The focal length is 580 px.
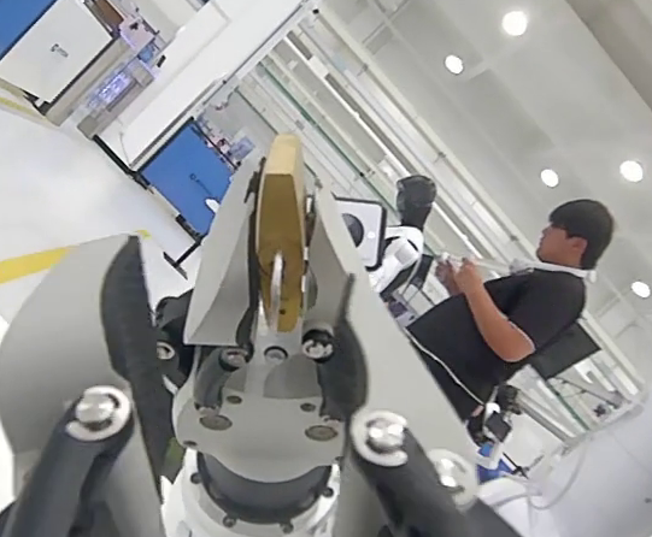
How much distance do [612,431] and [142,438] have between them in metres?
0.534

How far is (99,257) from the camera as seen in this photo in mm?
126

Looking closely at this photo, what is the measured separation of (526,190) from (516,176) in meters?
0.234

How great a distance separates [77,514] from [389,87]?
8113mm

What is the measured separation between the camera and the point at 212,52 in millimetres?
6768

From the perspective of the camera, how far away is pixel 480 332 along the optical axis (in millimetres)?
1935

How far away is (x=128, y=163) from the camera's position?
20.321 ft

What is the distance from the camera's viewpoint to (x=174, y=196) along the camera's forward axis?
659.8 centimetres

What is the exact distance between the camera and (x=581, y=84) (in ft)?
23.316

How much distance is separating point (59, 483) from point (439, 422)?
0.220 feet

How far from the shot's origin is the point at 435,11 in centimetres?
758.6

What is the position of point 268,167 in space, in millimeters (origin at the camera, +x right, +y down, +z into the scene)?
(-16, -28, 162)

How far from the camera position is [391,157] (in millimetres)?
7650

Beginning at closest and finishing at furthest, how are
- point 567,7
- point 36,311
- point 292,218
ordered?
point 36,311, point 292,218, point 567,7

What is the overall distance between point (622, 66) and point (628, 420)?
24.259 feet

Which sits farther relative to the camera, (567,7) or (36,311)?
(567,7)

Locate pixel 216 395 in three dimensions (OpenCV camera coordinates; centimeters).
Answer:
(-3.7, 4.3, 19.0)

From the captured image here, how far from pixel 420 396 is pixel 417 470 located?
0.019m

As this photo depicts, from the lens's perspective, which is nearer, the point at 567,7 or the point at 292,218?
the point at 292,218

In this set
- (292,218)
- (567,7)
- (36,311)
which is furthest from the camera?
(567,7)

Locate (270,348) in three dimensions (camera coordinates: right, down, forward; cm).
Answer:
(-1.8, 2.6, 18.3)

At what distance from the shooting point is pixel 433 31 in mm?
7634
